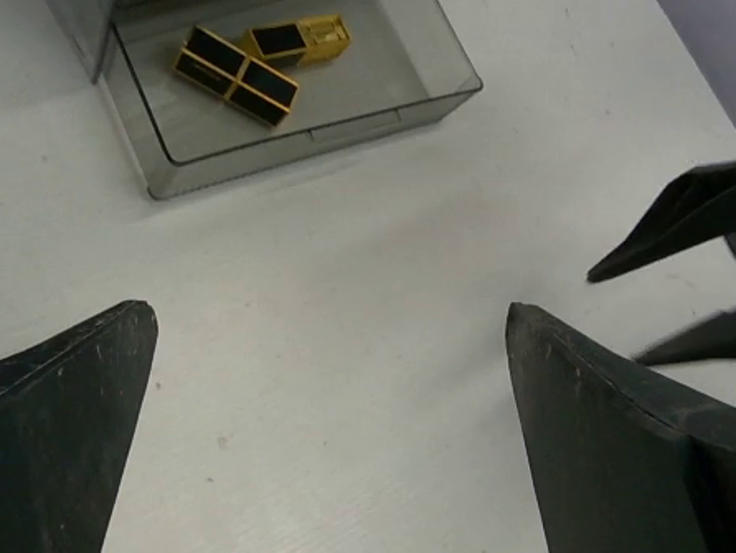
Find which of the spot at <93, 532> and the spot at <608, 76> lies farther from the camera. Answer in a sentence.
The spot at <608, 76> is deeper.
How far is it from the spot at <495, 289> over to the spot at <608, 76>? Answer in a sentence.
The distance is about 287 mm.
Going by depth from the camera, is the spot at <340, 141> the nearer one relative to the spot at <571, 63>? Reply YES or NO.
YES
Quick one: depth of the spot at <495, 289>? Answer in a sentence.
It's roughly 469 mm from the lens.
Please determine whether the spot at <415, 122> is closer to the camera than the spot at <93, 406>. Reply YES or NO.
NO
